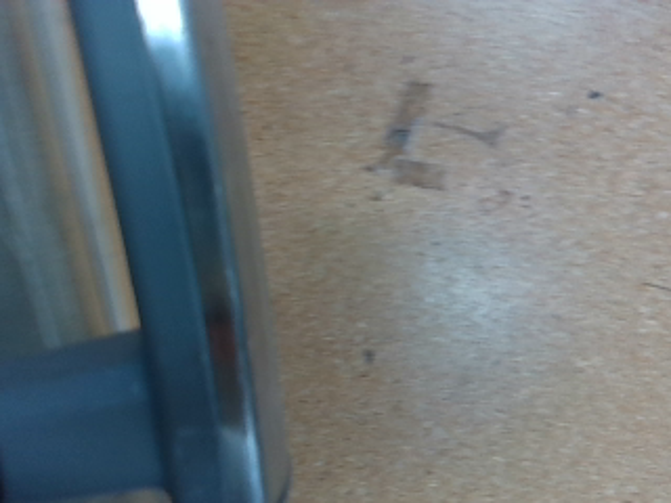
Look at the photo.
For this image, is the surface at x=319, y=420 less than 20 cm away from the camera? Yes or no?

No

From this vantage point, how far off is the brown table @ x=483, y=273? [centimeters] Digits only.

28.9

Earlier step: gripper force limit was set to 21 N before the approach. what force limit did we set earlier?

21 N

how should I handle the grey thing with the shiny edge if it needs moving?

Get a clearer view of it first, then grip it gently on the matte grey part, since the shiny edge may be slippery.

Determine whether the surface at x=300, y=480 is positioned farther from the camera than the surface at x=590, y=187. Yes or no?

Yes

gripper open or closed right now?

Can't tell from this view, as no pair of fingers or jaws is clearly visible.

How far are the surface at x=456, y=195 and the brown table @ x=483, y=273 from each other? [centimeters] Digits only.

3.8

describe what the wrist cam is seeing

A light brown, speckled wood-look surface fills most of the view, with a few dark marks and brownish stains on it. On the left is a blurry blue-grey part with a shiny metallic edge, running top to bottom. The image is soft and there is a pale glare patch on the surface.

